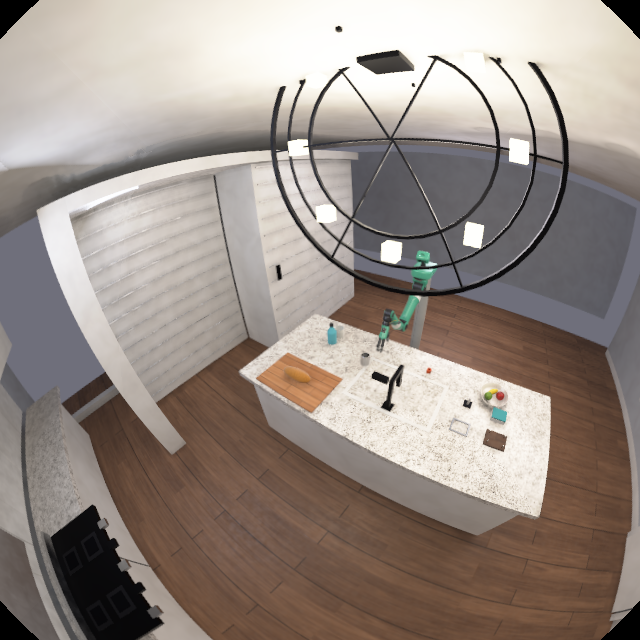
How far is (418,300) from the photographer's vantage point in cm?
228.7

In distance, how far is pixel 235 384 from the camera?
131.14 inches

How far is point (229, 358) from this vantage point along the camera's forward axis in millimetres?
3799

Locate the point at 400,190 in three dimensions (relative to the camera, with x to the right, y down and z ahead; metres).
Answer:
(2.140, -3.442, 5.996)

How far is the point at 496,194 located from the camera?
177.41 inches

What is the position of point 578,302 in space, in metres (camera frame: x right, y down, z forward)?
(6.525, -0.442, 4.107)

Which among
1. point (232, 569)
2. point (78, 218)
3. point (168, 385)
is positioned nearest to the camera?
point (232, 569)

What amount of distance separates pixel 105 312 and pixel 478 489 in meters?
3.708

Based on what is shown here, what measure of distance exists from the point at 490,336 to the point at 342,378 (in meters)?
3.223

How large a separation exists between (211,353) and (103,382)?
91.02 inches

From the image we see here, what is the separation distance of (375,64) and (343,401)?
2.053 meters

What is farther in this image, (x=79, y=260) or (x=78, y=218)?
(x=78, y=218)

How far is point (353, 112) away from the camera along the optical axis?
159.0 centimetres

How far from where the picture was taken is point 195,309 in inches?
125.62

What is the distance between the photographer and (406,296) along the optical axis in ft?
16.574

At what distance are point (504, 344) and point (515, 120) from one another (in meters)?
3.551

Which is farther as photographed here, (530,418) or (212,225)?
(212,225)

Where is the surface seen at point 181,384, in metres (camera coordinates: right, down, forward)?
(-2.051, 0.955, 3.339)

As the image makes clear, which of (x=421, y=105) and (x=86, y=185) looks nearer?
(x=421, y=105)

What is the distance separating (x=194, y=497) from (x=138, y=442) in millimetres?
1179

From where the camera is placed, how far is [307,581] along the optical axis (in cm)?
131.2

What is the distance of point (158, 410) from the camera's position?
2.137m

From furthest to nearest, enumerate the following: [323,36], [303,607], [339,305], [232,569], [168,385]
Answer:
[339,305] → [168,385] → [232,569] → [303,607] → [323,36]
